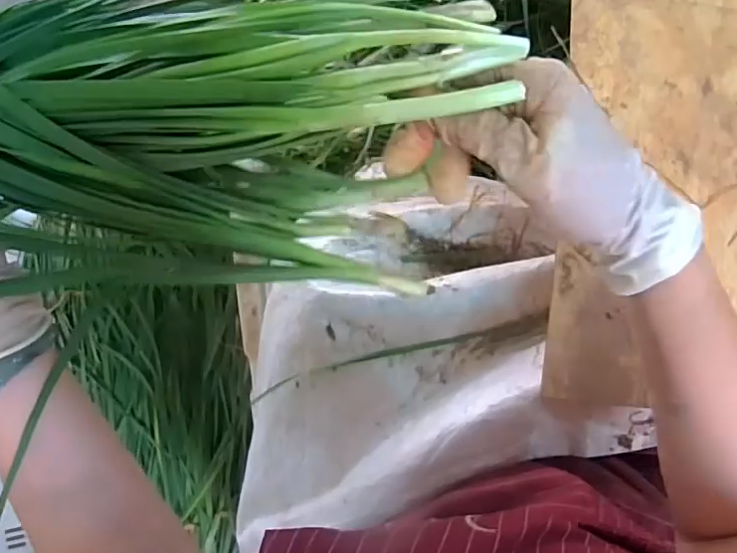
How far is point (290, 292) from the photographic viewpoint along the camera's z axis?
18.40 inches

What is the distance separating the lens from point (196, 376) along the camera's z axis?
0.688m

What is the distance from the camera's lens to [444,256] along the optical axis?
493 millimetres

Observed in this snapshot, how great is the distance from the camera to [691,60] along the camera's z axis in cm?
38.4

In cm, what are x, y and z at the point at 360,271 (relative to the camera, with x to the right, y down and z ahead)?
(-0.3, -0.2, 27.6)

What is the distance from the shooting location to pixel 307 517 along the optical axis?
397 millimetres

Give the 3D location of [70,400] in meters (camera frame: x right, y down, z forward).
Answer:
(-0.151, 0.062, 0.279)

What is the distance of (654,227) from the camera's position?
0.731 ft

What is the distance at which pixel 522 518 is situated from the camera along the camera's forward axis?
266 millimetres

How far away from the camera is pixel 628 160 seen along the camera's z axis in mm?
219

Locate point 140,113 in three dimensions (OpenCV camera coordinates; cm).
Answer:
(-8.8, -6.2, 21.8)

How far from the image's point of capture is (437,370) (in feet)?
1.452
